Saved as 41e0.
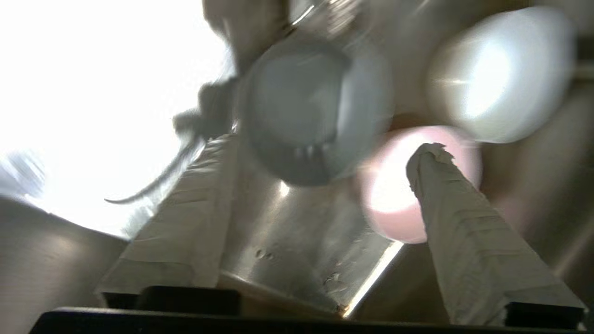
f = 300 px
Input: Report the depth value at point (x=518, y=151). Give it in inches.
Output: 12.4
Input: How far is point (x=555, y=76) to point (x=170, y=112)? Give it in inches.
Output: 15.1
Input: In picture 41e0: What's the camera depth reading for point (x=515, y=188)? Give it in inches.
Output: 12.2
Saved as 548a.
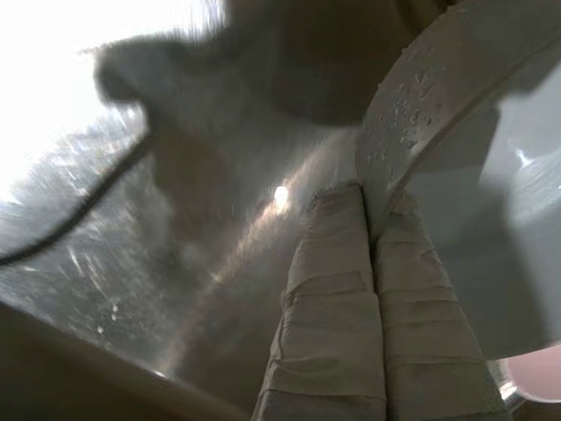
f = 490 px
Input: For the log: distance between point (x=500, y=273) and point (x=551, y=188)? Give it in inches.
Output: 1.6
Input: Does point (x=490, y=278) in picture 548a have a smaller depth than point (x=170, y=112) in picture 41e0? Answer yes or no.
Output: yes
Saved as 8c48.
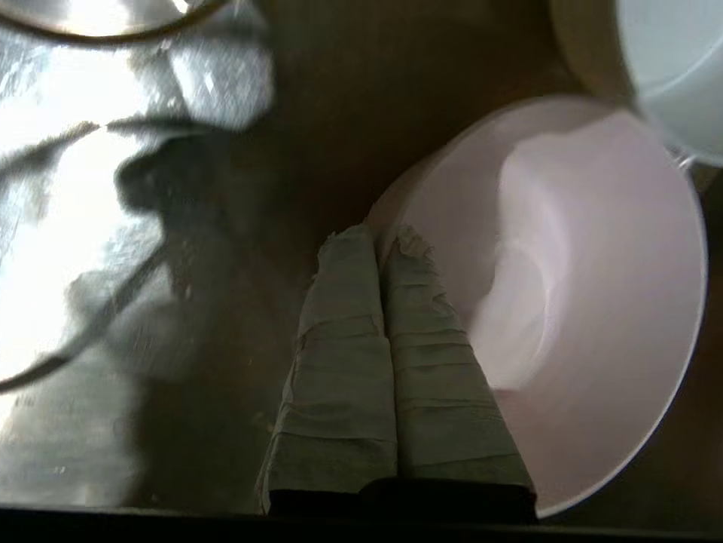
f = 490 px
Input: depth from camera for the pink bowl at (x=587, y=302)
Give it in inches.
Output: 8.0
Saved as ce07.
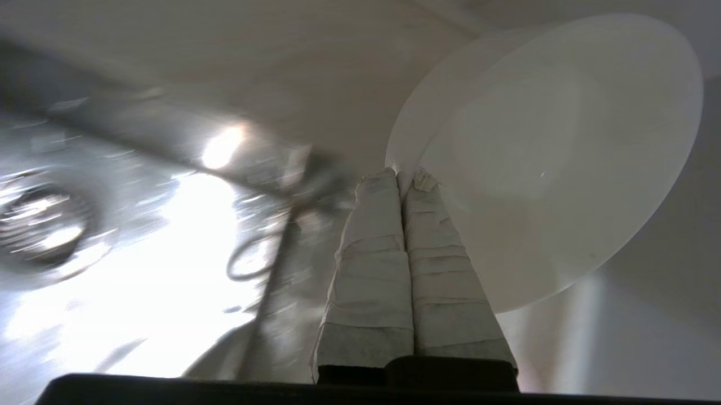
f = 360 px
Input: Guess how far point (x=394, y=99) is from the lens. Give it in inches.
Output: 11.9
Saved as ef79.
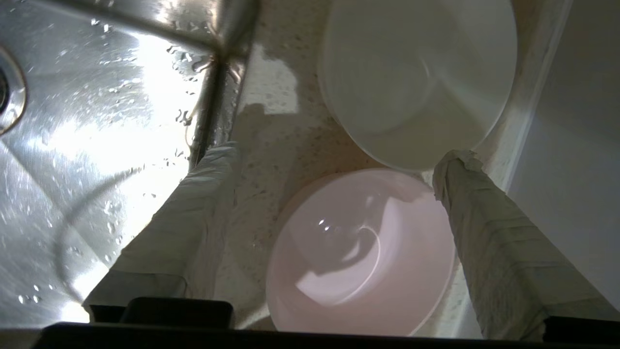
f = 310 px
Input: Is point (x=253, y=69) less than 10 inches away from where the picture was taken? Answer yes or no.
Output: yes
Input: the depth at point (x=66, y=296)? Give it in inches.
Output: 14.4
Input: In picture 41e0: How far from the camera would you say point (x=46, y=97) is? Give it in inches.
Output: 9.0
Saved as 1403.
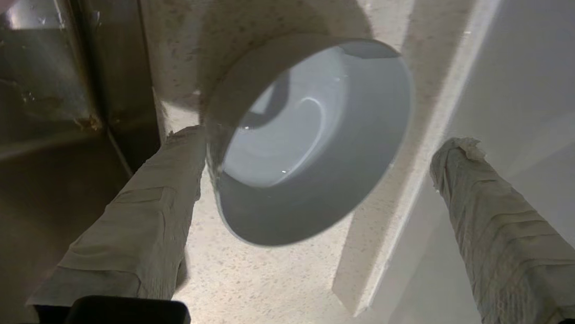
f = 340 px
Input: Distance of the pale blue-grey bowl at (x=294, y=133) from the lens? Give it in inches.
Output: 8.6
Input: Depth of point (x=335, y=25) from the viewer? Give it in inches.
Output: 7.5
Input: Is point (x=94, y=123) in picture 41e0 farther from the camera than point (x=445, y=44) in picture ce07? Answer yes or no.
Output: no
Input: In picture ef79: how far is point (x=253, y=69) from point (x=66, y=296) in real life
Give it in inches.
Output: 14.6
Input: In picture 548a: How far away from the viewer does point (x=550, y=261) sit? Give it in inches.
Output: 7.4
